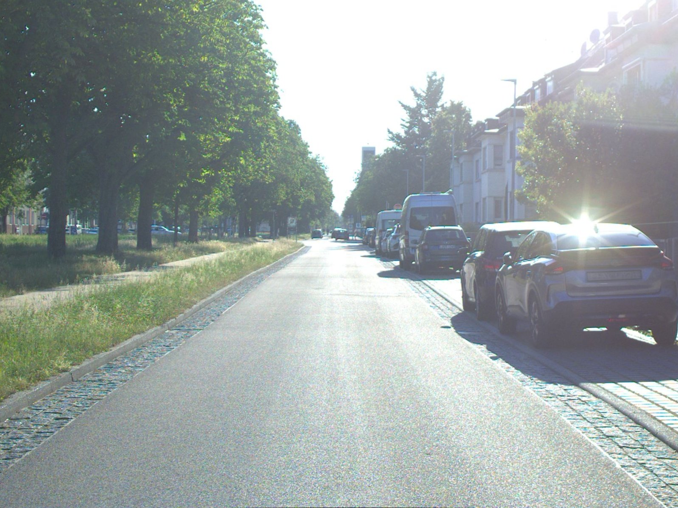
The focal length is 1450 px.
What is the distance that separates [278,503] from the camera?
7.98 meters

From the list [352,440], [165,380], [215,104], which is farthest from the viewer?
[215,104]

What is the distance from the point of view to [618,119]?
37829 millimetres

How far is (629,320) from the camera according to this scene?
17.5 m

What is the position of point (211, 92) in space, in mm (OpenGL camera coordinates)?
(-4096, 5140, -46543)

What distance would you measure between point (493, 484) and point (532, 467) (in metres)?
0.64

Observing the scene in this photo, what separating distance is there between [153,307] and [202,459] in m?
15.0

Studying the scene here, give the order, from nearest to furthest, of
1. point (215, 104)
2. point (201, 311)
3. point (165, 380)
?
1. point (165, 380)
2. point (201, 311)
3. point (215, 104)

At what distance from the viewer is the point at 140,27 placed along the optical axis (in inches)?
1383

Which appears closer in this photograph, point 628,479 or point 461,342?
point 628,479

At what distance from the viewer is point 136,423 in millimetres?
11266

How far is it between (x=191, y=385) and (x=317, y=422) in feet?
10.6

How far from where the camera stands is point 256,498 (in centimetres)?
813

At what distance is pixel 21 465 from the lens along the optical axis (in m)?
9.47

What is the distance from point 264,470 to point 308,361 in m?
7.06

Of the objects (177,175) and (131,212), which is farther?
(177,175)

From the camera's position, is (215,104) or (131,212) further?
(131,212)

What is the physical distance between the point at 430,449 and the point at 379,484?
151cm

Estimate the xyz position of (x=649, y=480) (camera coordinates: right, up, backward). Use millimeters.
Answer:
(1914, -1388, -8951)

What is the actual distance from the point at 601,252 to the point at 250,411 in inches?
276

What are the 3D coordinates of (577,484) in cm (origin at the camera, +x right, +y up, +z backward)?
(142, -137, -866)

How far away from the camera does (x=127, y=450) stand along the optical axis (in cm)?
998

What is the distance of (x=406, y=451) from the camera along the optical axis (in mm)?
9712
